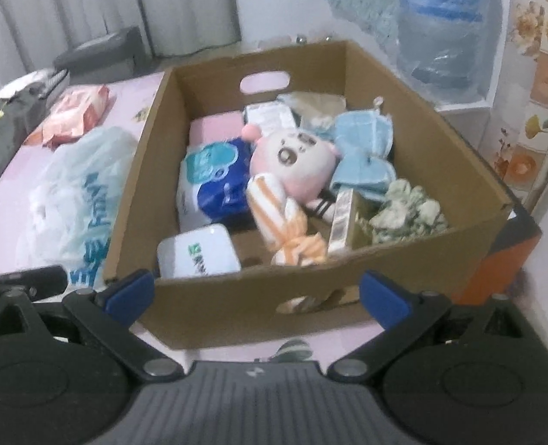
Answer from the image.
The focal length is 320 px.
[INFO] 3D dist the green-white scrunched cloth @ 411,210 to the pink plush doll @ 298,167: 0.116 meters
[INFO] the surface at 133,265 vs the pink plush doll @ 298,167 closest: the surface at 133,265
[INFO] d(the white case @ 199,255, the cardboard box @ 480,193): 0.224 meters
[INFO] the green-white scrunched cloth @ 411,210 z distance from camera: 0.254 meters
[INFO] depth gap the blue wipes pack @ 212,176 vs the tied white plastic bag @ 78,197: 0.082 meters
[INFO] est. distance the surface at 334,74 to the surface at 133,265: 0.411 meters
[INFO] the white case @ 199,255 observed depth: 0.247 meters
